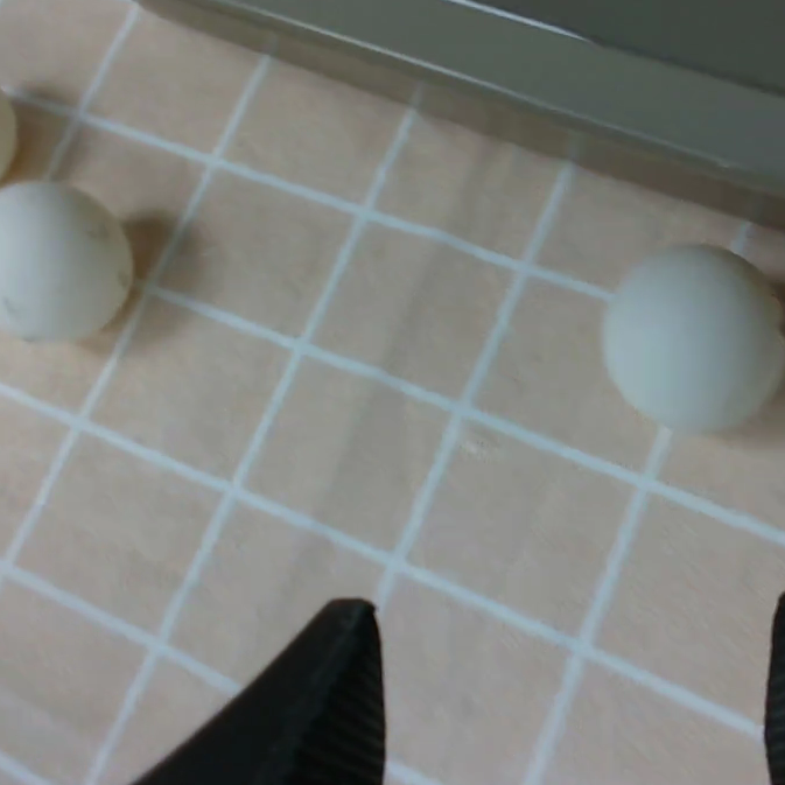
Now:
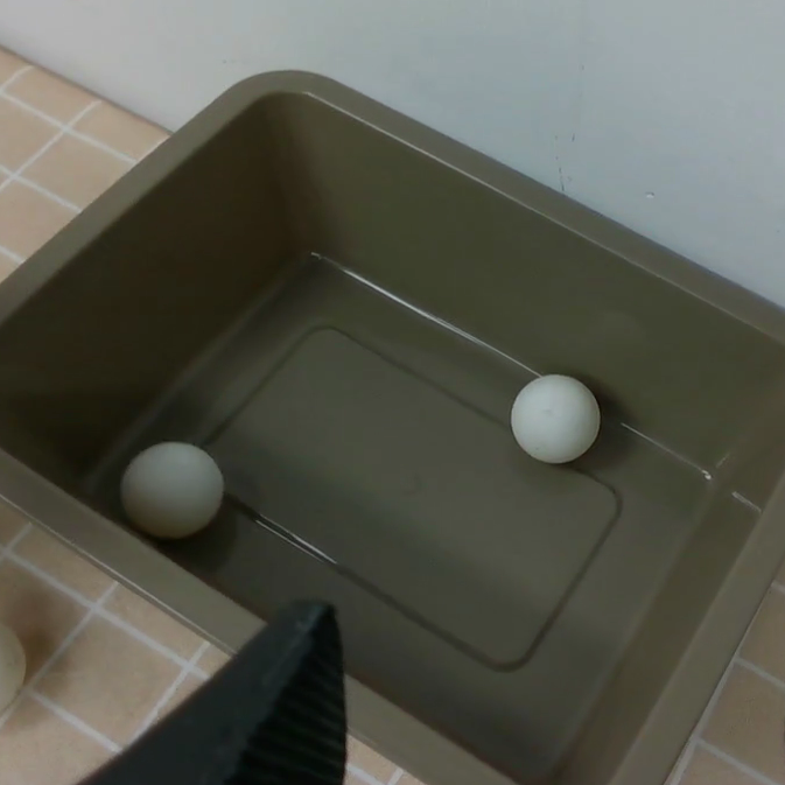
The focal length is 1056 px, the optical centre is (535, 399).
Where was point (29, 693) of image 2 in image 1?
[153, 290]
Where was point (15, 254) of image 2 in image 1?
out of view
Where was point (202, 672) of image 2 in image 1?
[386, 219]
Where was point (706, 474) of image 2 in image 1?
out of view
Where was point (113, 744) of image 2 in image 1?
[282, 339]
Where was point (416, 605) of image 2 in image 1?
[689, 49]
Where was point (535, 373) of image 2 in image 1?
out of view
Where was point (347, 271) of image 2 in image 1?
out of view
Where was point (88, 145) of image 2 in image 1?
out of view
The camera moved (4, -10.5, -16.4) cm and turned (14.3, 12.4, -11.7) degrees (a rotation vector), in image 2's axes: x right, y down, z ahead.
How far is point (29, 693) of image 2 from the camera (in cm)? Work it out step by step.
Same point in image 1: (153, 290)
Lens distortion: small
Without the rotation = (153, 290) rotated by (-14.3, -12.4, 11.7) degrees = (-123, 448)
Parallax in y = 448 - 693 = -245 px
Pixels from centre = 448 - 399 = 49 px
Depth = (focal length * move down - pixels from centre * move ahead) / parallax = (1056 * (-10.5) - 49 * (-16.4)) / (-245) = (-11088 - (-803.6)) / (-245) = -10284.4 / (-245) = 42.0 cm
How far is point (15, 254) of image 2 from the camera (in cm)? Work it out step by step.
Same point in image 1: out of view, so can't triangulate
Estimated depth ≈ 54.2 cm
